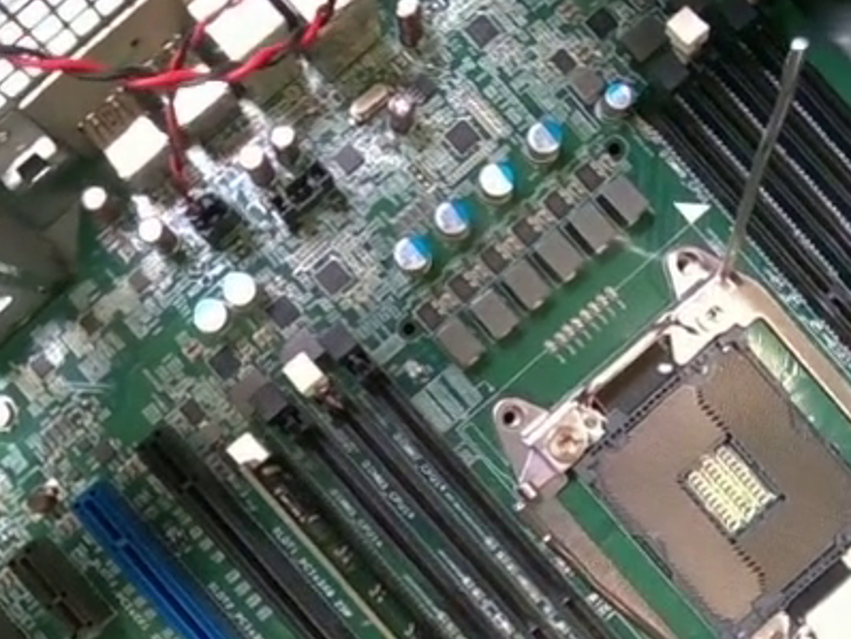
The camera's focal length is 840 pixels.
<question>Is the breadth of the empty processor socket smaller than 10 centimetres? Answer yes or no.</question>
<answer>Yes.</answer>
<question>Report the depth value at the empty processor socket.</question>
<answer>20.3 centimetres.</answer>
